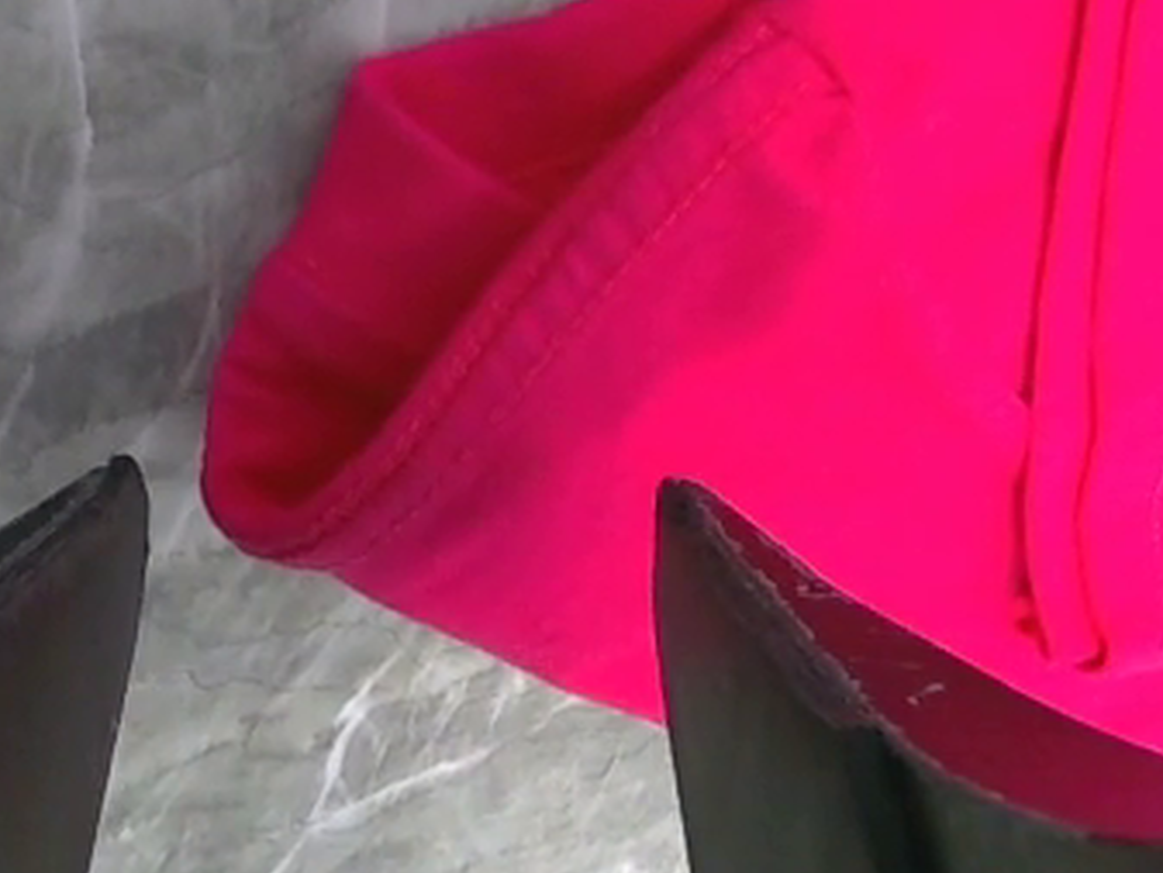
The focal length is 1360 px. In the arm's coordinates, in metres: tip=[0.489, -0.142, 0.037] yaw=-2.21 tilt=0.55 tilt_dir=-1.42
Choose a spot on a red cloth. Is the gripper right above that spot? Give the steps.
Red cloth: at (1050, 212)
Going straight down, the gripper lands at: (389, 491)
Gap right in the picture ≈ 0.097 m
Gap up in the picture ≈ 0.016 m
Picture right, in the arm's axes = (cos(yaw), sin(yaw)) = (cos(-2.21), sin(-2.21)) = (-0.597, -0.803)
Picture up, in the arm's axes = (-sin(yaw), cos(yaw)) = (0.803, -0.597)
Move = gap right × picture right + gap up × picture up = 0.097 × (-0.597, -0.803) + 0.016 × (0.803, -0.597) = (-0.045, -0.087) m
Target = tip + move = (0.489, -0.142) + (-0.045, -0.087) = (0.444, -0.229) m
Length of the move = √((-0.045)² + (-0.087)²) = 0.098 m
Lined up (within 0.02 m)? 0.098 ≥ 0.02, so no
